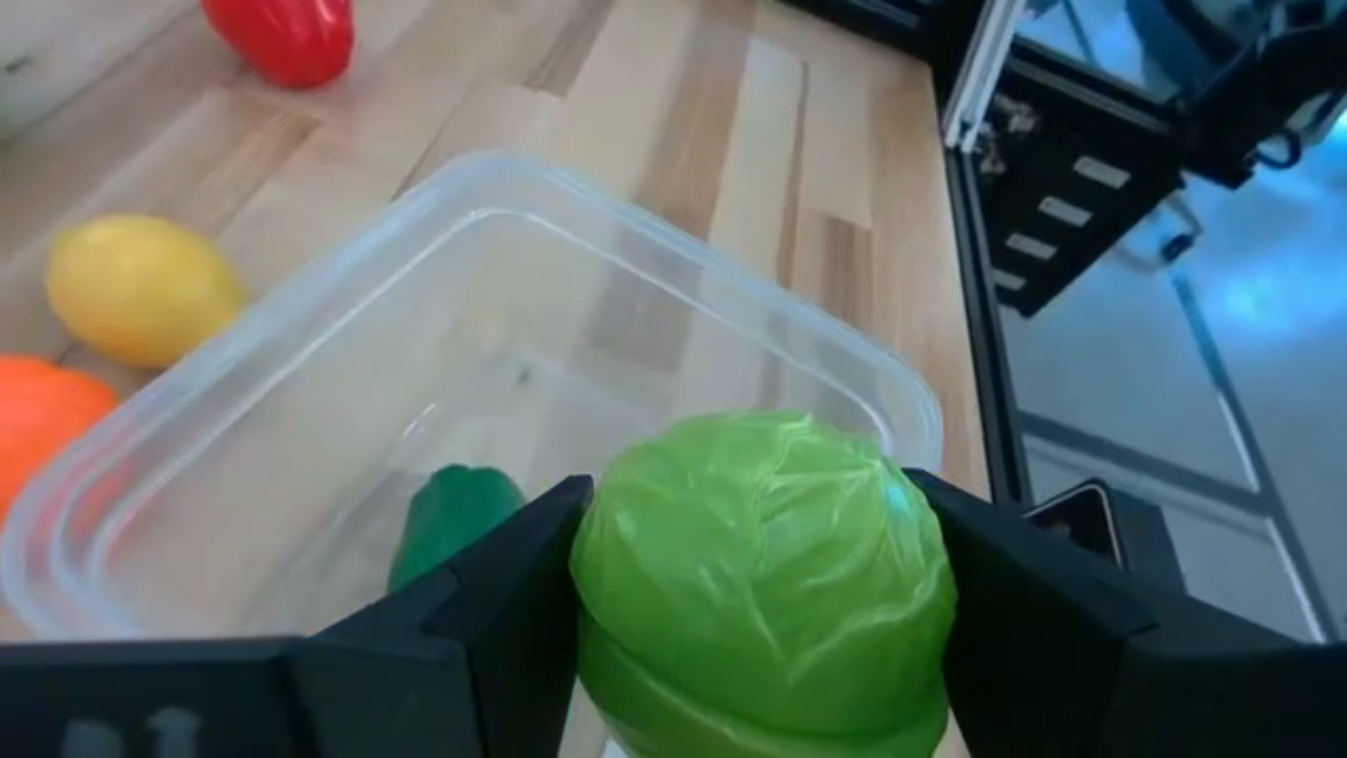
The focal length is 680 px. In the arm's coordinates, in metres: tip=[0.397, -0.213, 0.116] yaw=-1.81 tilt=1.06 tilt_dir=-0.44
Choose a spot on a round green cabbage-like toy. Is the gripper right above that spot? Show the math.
Round green cabbage-like toy: pixel (762, 567)
Where the gripper would land: (743, 505)
Error right in the picture ≈ -0.011 m (as if seen from straight overhead; perspective puts the point's pixel right of the landing spot)
Error up in the picture ≈ -0.023 m
Picture right, in the arm's axes = (cos(yaw), sin(yaw)) = (cos(-1.81), sin(-1.81)) = (-0.237, -0.972)
Picture up, in the arm's axes = (-sin(yaw), cos(yaw)) = (0.972, -0.237)
Move = error right × picture right + error up × picture up = -0.011 × (-0.237, -0.972) + (-0.023) × (0.972, -0.237) = (-0.020, 0.016) m
Goal = tip + move = (0.397, -0.213) + (-0.020, 0.016) = (0.377, -0.197) m
Distance to move = √((-0.020)² + 0.016²) = 0.026 m
Lined up (within 0.02 m)? 0.026 ≥ 0.02, so no
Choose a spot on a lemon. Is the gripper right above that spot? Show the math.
Lemon: pixel (139, 291)
Where the gripper would land: (743, 505)
Error right in the picture ≈ -0.138 m
Error up in the picture ≈ 0.082 m
Picture right, in the arm's axes = (cos(yaw), sin(yaw)) = (cos(-1.81), sin(-1.81)) = (-0.237, -0.972)
Picture up, in the arm's axes = (-sin(yaw), cos(yaw)) = (0.972, -0.237)
Move = error right × picture right + error up × picture up = -0.138 × (-0.237, -0.972) + 0.082 × (0.972, -0.237) = (0.112, 0.115) m
Goal = tip + move = (0.397, -0.213) + (0.112, 0.115) = (0.509, -0.098) m
Distance to move = √(0.112² + 0.115²) = 0.161 m
Lined up (within 0.02 m)? 0.161 ≥ 0.02, so no
